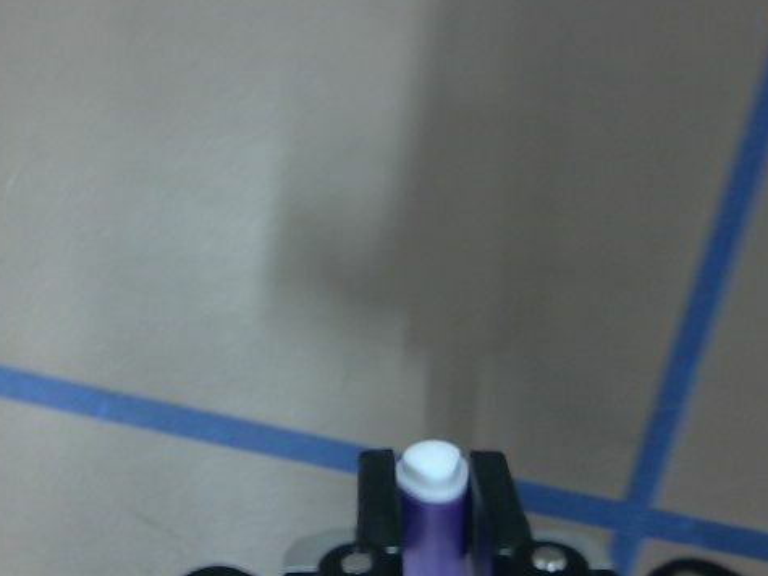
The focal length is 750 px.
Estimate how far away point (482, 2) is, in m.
0.212
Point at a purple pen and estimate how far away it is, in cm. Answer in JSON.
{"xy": [430, 468], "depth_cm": 14.8}
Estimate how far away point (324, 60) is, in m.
0.214
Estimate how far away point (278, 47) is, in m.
0.214
